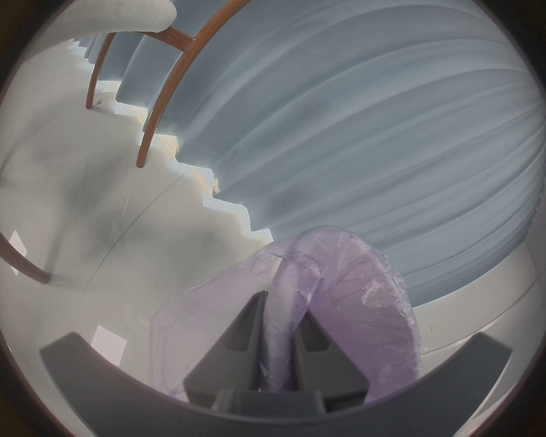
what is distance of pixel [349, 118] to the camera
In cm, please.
About 29.7 centimetres
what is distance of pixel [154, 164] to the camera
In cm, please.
About 41.2 centimetres
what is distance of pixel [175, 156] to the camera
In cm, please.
About 44.5 centimetres
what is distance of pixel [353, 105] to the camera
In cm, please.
About 27.3 centimetres
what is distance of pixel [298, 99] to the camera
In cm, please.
About 36.1 centimetres
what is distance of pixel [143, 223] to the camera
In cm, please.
About 33.6 centimetres
